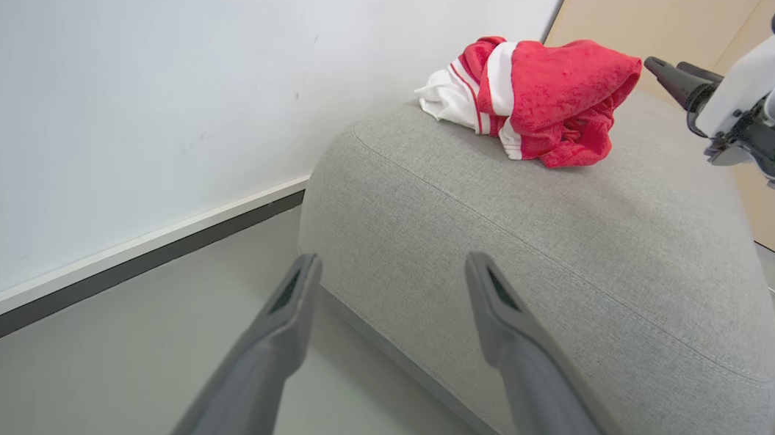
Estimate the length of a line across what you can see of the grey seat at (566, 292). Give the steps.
Actual size: about 54.0 cm
Edges: (327, 302), (766, 284)
Size in pixels = sqrt((766 - 327)^2 + (302 - 284)^2) = 439 px
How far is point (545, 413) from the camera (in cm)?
6.3
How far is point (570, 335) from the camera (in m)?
0.332
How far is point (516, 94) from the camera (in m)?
0.380
